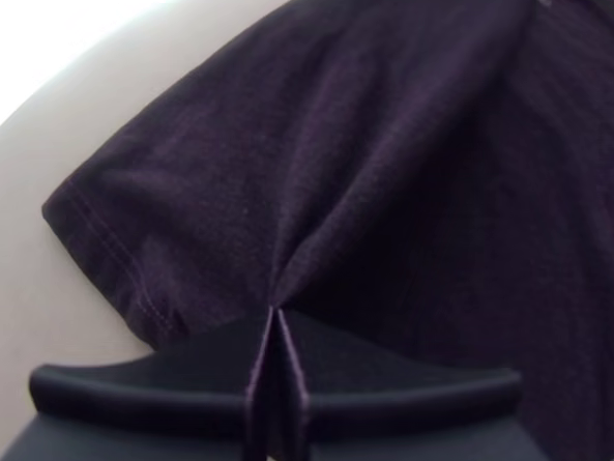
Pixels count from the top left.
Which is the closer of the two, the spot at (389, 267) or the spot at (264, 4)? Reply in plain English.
The nearer one is the spot at (389, 267).
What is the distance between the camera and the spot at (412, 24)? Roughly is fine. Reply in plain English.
9 inches, roughly.
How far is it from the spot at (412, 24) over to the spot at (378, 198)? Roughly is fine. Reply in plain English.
Just about 6 inches.
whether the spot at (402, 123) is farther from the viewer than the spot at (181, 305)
yes
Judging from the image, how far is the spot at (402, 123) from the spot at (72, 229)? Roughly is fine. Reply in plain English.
It comes to 8 inches.
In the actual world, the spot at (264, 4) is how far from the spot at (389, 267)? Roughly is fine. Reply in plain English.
Approximately 9 inches.
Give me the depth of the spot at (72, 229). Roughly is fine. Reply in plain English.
7 inches from the camera.
